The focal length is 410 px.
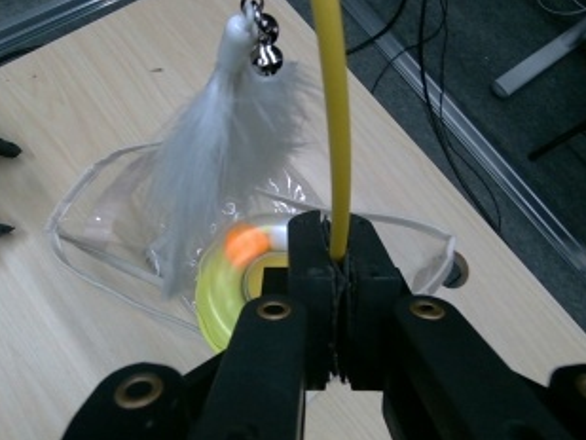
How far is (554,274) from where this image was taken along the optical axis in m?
1.26

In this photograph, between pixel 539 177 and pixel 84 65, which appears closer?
pixel 84 65

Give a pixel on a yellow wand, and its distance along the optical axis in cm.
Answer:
(334, 107), 7.0 cm

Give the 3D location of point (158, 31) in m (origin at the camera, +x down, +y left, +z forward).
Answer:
(-0.258, 0.184, 0.559)

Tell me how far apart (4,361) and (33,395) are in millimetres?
47

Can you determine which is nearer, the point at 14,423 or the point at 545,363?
the point at 14,423

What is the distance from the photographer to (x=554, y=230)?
1300mm

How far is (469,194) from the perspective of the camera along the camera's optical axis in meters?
1.31

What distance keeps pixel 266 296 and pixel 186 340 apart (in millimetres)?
406

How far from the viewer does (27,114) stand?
1.645 ft

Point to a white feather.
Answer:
[215,152]

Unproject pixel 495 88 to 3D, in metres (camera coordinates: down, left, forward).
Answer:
(-0.446, -0.686, 1.394)

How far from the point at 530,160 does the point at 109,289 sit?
1.37m

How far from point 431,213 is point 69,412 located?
0.47 meters

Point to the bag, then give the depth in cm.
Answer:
[105,209], 40.1 cm

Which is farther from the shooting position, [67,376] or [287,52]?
[287,52]

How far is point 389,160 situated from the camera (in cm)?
55.3

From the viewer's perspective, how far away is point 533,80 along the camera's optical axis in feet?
4.79

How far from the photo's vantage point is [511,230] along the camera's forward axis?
1288 mm

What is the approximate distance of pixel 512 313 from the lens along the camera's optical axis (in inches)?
20.25

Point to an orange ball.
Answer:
(245, 245)
